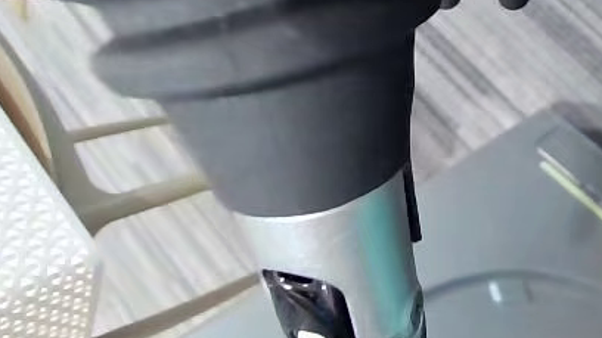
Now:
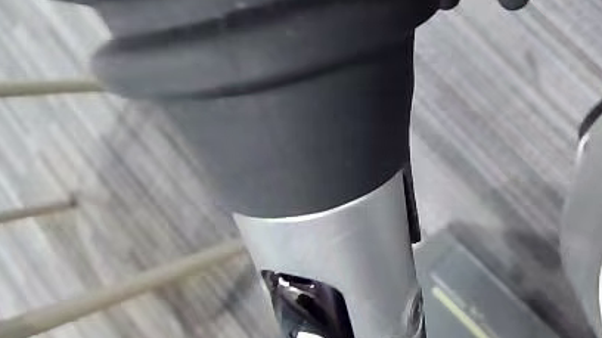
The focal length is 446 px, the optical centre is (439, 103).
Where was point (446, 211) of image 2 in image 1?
[548, 91]
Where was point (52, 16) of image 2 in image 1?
out of view
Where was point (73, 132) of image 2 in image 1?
hidden
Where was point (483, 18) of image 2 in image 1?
out of view
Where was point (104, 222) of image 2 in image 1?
hidden
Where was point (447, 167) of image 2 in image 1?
[549, 37]
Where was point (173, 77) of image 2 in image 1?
on the gripper
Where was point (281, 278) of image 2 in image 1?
on the gripper
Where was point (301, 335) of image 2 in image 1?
on the gripper
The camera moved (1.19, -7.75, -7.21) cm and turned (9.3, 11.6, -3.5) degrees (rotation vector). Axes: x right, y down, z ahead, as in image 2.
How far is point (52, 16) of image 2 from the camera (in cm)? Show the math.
Same point in image 1: out of view, so can't triangulate
Depth by eye ~ 93.2 cm
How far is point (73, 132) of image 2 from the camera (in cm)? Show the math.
Same point in image 1: hidden, so can't triangulate
Depth by eye ~ 94.4 cm
